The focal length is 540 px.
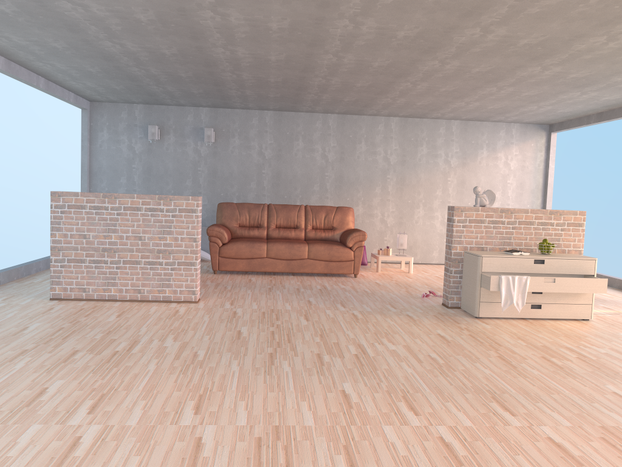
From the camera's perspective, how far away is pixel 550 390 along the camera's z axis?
10.6 feet

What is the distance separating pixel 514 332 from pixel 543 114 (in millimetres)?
4735

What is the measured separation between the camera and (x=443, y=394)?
309 centimetres

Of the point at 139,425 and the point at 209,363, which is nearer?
the point at 139,425

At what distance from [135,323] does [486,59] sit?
4010mm

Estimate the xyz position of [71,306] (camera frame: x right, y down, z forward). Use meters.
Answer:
(-2.22, 0.68, 4.99)

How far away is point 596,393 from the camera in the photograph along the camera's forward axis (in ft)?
10.5

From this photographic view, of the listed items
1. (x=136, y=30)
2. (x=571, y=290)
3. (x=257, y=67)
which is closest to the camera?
(x=136, y=30)

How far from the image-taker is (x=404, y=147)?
909 cm

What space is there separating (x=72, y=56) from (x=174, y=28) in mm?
1769

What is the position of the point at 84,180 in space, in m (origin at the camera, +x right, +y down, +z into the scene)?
(-3.62, -0.84, 8.63)

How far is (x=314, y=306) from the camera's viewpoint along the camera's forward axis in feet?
17.8

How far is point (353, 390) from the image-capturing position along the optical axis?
10.2ft

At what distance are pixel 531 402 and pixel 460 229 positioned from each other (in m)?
2.69

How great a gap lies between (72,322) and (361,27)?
3.35 metres

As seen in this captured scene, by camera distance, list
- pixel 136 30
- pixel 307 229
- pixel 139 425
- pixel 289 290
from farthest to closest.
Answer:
pixel 307 229, pixel 289 290, pixel 136 30, pixel 139 425

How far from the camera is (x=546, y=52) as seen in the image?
4843 millimetres

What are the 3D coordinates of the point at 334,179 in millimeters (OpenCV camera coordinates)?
(403, -912, 9039)

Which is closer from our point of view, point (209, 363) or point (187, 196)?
point (209, 363)

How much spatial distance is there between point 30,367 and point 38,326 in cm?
107

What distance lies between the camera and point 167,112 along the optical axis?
8.74 metres

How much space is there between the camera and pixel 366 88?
6.75 metres

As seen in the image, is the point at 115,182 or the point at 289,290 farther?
the point at 115,182
